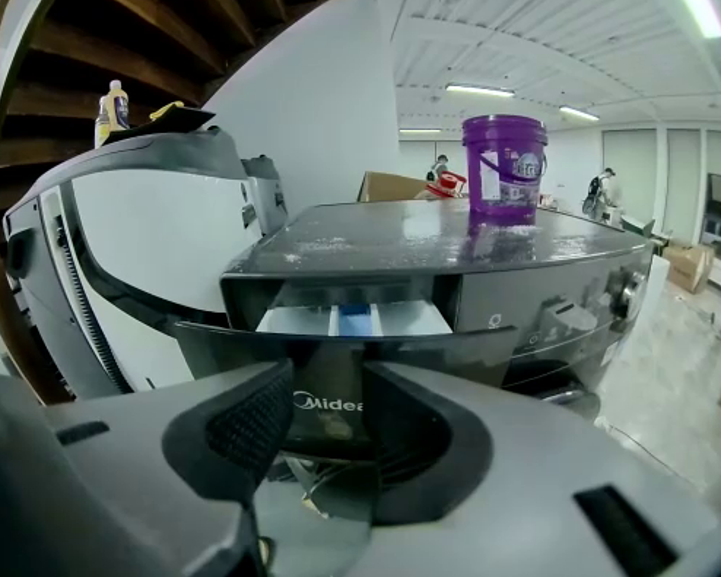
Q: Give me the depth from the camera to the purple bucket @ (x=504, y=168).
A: 32.8 cm
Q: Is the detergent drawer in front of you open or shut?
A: Open
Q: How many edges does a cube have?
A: 12
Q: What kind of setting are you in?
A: A bright indoor room with white walls
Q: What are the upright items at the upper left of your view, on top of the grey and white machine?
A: Plastic bottles
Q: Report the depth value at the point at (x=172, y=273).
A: 31.9 cm
